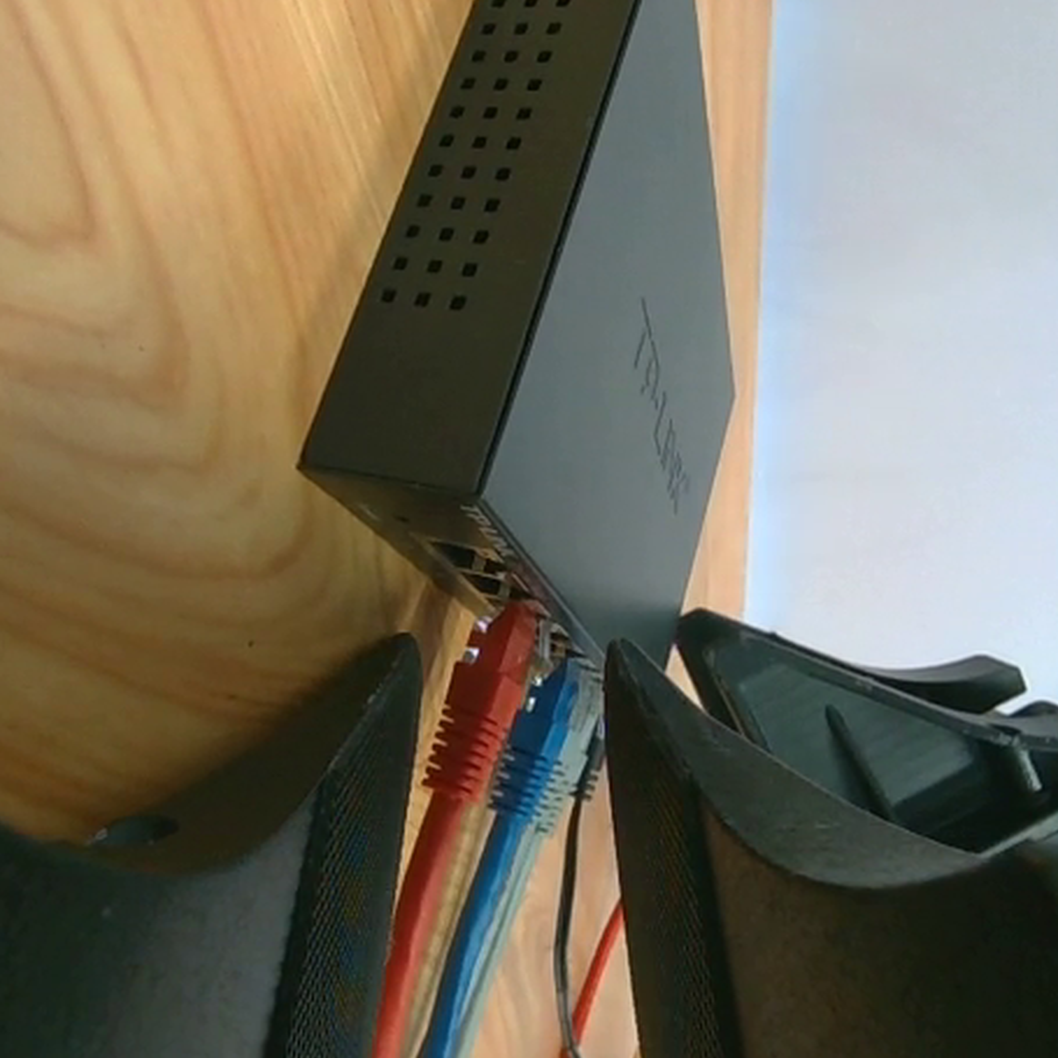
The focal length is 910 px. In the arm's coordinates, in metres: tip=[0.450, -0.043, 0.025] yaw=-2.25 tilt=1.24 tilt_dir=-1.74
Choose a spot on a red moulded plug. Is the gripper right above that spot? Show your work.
Red moulded plug: at (491, 689)
Spot straight below the gripper: (494, 665)
Gap right in the image ≈ -0.002 m
Gap up in the image ≈ -0.004 m
Image right, in the arm's axes = (cos(yaw), sin(yaw)) = (cos(-2.25), sin(-2.25)) = (-0.628, -0.778)
Image up, in the arm's axes = (-sin(yaw), cos(yaw)) = (0.778, -0.628)
Move = gap right × image right + gap up × image up = -0.002 × (-0.628, -0.778) + (-0.004) × (0.778, -0.628) = (-0.002, 0.004) m
Target = tip + move = (0.450, -0.043) + (-0.002, 0.004) = (0.448, -0.039) m
Distance to move = √((-0.002)² + 0.004²) = 0.004 m
Lined up (within 0.02 m)? 0.004 < 0.02, so yes
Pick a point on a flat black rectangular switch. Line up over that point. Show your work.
Flat black rectangular switch: at (568, 329)
Spot straight below the gripper: (494, 665)
Gap right in the image ≈ -0.002 m
Gap up in the image ≈ 0.055 m
Image right, in the arm's axes = (cos(yaw), sin(yaw)) = (cos(-2.25), sin(-2.25)) = (-0.628, -0.778)
Image up, in the arm's axes = (-sin(yaw), cos(yaw)) = (0.778, -0.628)
Move = gap right × image right + gap up × image up = -0.002 × (-0.628, -0.778) + 0.055 × (0.778, -0.628) = (0.044, -0.033) m
Target = tip + move = (0.450, -0.043) + (0.044, -0.033) = (0.494, -0.076) m
Distance to move = √(0.044² + (-0.033)²) = 0.055 m
Already lined up (within 0.02 m)? 0.055 ≥ 0.02, so no
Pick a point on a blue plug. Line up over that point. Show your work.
Blue plug: at (545, 742)
Spot straight below the gripper: (494, 665)
Gap right in the image ≈ 0.030 m
Gap up in the image ≈ -0.034 m
Image right, in the arm's axes = (cos(yaw), sin(yaw)) = (cos(-2.25), sin(-2.25)) = (-0.628, -0.778)
Image up, in the arm's axes = (-sin(yaw), cos(yaw)) = (0.778, -0.628)
Move = gap right × image right + gap up × image up = 0.030 × (-0.628, -0.778) + (-0.034) × (0.778, -0.628) = (-0.045, -0.002) m
Target = tip + move = (0.450, -0.043) + (-0.045, -0.002) = (0.405, -0.045) m
Distance to move = √((-0.045)² + (-0.002)²) = 0.045 m
Already lined up (within 0.02 m)? 0.045 ≥ 0.02, so no
